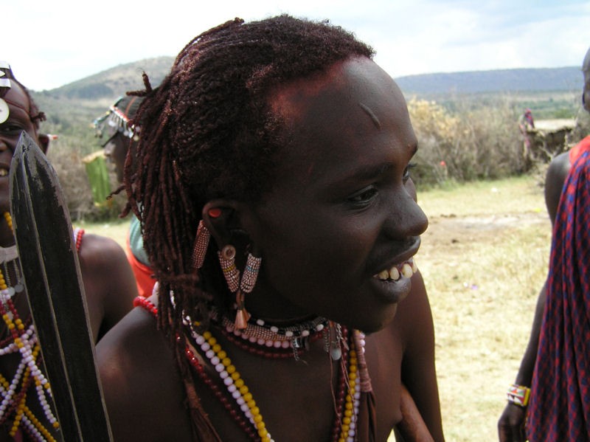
Depth of the beaded ear ornament at (x=228, y=269) from the viewer? Use centimeters. Answer in a sentence.
Answer:
It's roughly 84 centimeters from the lens.
